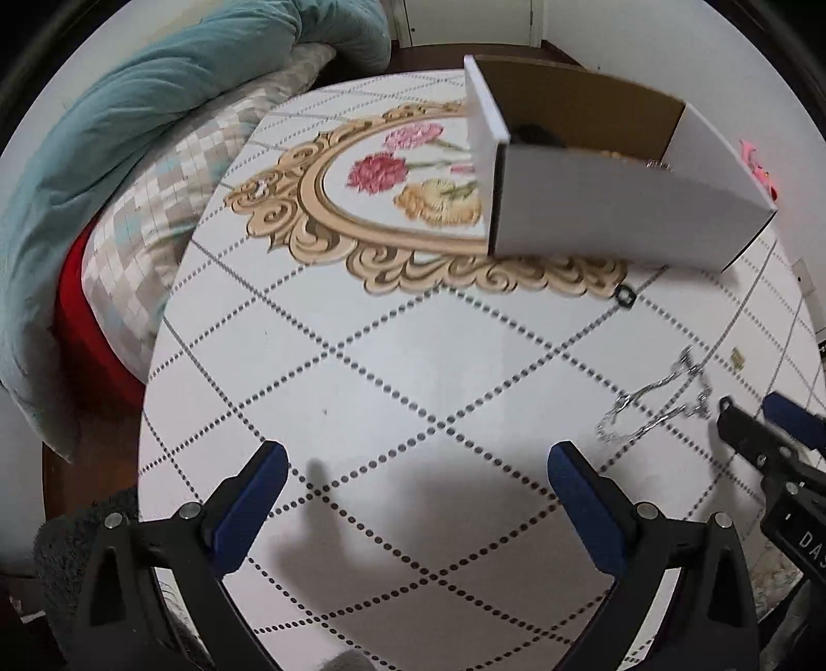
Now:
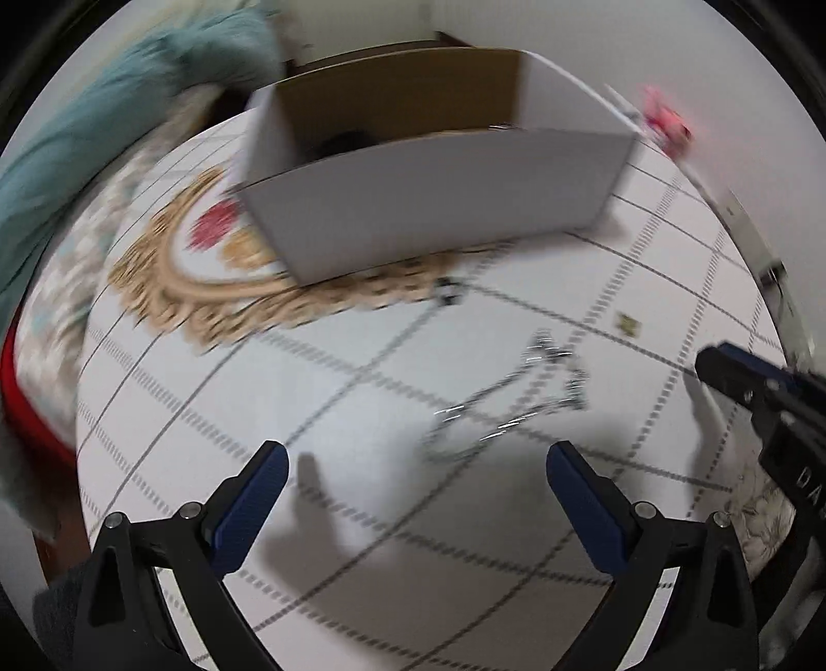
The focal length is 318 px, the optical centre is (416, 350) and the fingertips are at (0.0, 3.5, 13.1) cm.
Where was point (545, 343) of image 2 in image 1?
[688, 359]
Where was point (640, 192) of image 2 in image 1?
[748, 249]
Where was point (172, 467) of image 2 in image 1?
[306, 410]
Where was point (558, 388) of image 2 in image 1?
[693, 397]
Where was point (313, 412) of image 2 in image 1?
[513, 375]
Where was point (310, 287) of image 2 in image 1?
[504, 259]
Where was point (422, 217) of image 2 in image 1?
[625, 227]
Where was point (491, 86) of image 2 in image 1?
[648, 123]
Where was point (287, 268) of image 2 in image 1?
[488, 235]
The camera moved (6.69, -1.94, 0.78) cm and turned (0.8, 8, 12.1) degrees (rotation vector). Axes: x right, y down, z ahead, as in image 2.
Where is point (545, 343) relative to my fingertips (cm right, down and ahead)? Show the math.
In image 1: (688, 359)
Lens distortion: too large to triangulate
Depth by eye ≈ 13.6 cm
Right of the camera ≈ 5.9 cm
Down from the camera ≈ -0.4 cm
From the fingertips = (right, down, depth) - fingertips = (5.9, -0.4, 13.6) - (0.0, 3.5, 13.1) = (5.9, -3.9, 0.5) cm
Would the fingertips close on that exact spot? no
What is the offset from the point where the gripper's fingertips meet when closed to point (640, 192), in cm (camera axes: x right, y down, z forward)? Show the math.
In image 1: (748, 249)
Lens distortion: too large to triangulate
Depth by eye ≈ 17.0 cm
Right of the camera ≈ 16.7 cm
Down from the camera ≈ -11.8 cm
From the fingertips = (right, down, depth) - fingertips = (16.7, -11.8, 17.0) - (0.0, 3.5, 13.1) = (16.7, -15.3, 3.9) cm
Would the fingertips close on that exact spot? no
